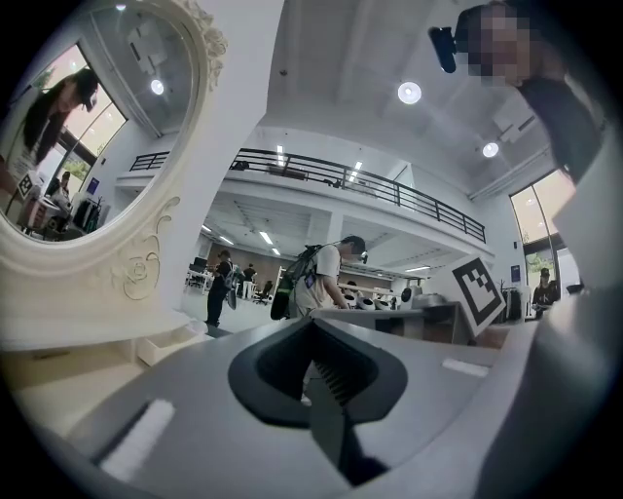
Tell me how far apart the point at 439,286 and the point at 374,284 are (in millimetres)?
6020

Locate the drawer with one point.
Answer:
(168, 344)

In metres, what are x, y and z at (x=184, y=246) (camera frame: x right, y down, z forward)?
(-0.467, -0.007, 0.450)

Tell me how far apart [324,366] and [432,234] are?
3918 millimetres

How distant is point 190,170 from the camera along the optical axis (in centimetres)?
37.4

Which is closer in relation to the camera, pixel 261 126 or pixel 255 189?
pixel 255 189

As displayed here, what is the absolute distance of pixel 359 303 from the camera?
264.0cm

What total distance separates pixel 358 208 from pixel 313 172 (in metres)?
1.286

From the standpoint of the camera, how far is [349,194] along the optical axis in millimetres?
2671

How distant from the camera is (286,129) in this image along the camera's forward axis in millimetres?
3803

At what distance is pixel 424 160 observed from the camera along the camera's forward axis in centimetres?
336.1

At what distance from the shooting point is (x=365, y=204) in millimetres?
2650

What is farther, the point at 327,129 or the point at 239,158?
the point at 327,129

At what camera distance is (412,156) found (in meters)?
3.396

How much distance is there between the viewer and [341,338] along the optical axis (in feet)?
0.240

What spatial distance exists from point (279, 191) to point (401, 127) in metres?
3.811

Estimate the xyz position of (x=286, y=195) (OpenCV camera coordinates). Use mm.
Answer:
(-430, -968, 2600)

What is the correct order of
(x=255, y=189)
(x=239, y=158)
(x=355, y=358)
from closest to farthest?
(x=355, y=358) → (x=255, y=189) → (x=239, y=158)
